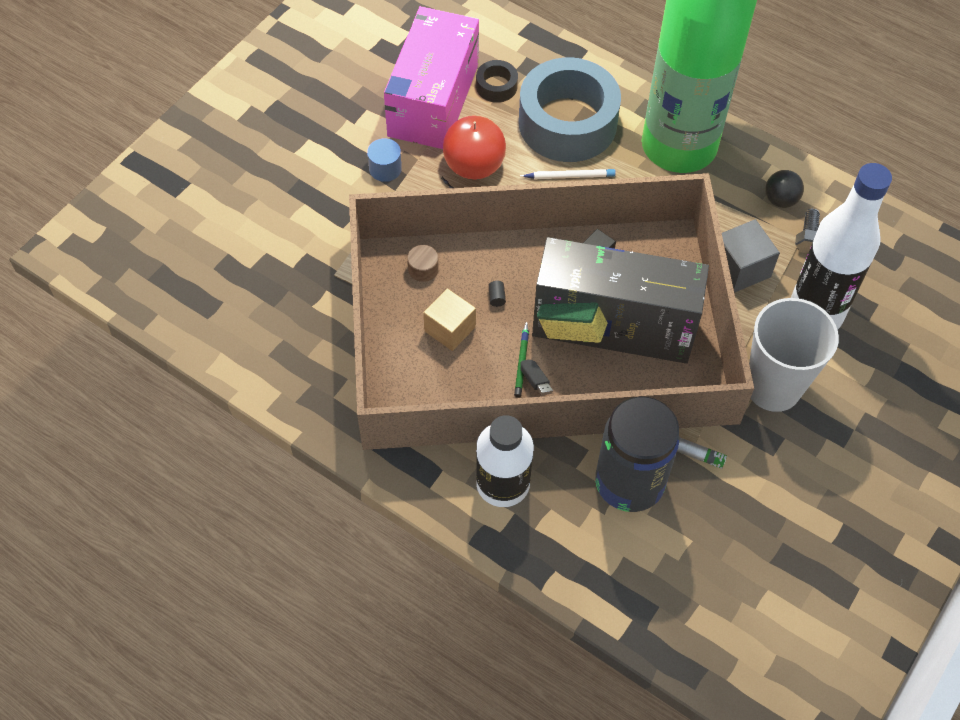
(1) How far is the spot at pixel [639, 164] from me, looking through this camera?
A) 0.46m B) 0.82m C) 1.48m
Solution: C
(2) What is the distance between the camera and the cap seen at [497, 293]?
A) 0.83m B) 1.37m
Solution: B
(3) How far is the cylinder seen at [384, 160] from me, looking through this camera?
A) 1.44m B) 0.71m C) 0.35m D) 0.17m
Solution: A
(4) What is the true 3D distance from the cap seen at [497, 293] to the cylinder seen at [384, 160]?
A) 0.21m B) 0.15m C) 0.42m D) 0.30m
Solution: A
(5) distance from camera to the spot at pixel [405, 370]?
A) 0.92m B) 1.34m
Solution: B
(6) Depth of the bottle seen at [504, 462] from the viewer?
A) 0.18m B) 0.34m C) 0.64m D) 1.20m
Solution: D
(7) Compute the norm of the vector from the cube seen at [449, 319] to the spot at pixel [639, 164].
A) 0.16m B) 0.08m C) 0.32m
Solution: C
